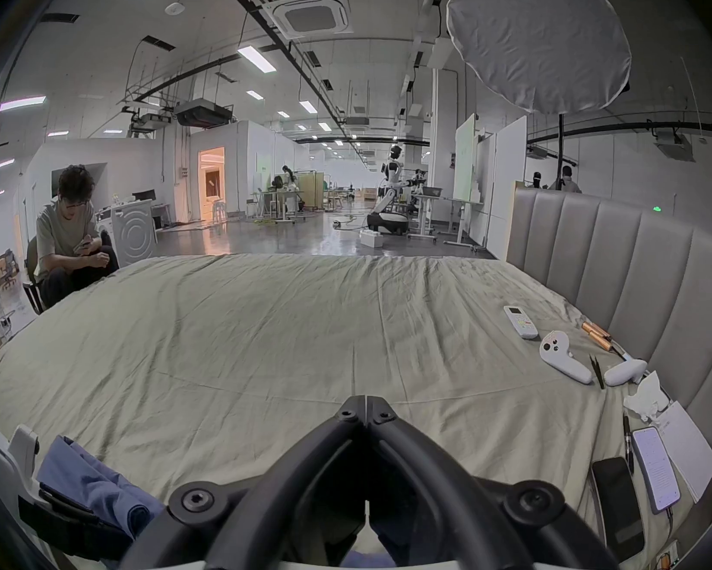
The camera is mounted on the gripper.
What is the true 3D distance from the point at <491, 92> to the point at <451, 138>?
2.13 metres.
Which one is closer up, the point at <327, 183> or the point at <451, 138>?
The point at <451, 138>.
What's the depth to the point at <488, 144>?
2.90 metres.
